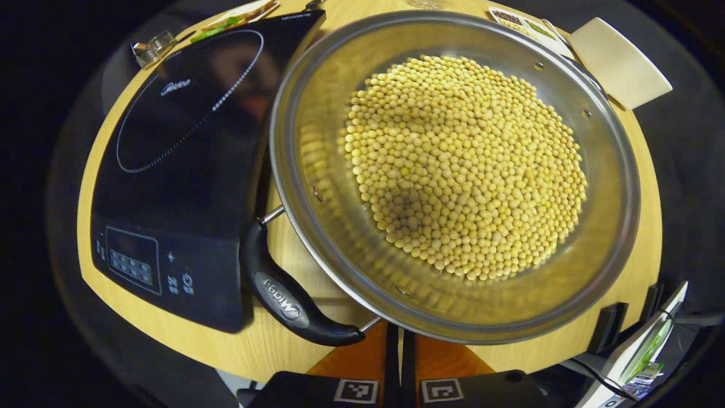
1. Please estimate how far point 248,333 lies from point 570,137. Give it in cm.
35.5 cm
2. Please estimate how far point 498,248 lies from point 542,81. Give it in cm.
19.6 cm
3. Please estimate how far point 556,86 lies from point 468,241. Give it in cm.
20.4 cm
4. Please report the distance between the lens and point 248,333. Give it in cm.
14.4 cm
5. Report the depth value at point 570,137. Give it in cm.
15.0 cm
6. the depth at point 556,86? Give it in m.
0.142 m
